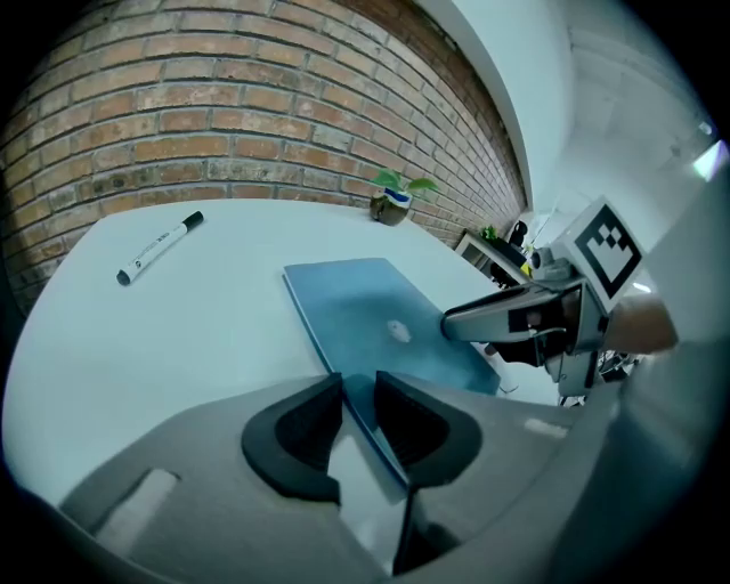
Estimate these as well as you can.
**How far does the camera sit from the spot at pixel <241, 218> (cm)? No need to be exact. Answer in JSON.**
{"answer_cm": 23}

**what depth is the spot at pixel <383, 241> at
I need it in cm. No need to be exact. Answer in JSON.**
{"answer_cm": 32}

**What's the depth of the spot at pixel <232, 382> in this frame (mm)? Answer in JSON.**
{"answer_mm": 82}

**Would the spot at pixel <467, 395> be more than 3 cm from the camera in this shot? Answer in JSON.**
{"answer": true}

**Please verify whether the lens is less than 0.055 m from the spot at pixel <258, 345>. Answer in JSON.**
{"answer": false}

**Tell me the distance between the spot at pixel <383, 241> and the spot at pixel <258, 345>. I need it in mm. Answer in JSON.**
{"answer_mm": 280}

